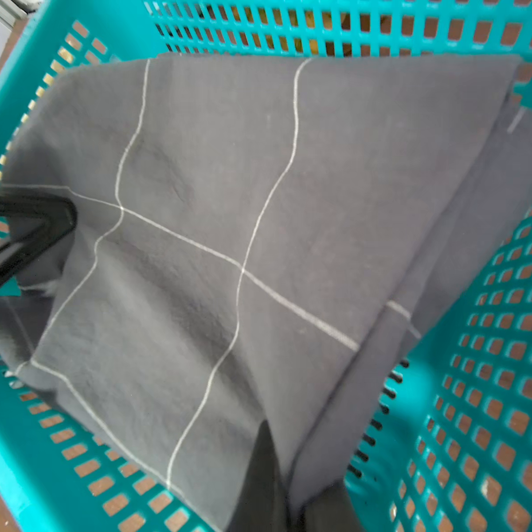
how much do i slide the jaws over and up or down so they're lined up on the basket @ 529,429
Right: 74 millimeters, up: 11 millimeters.
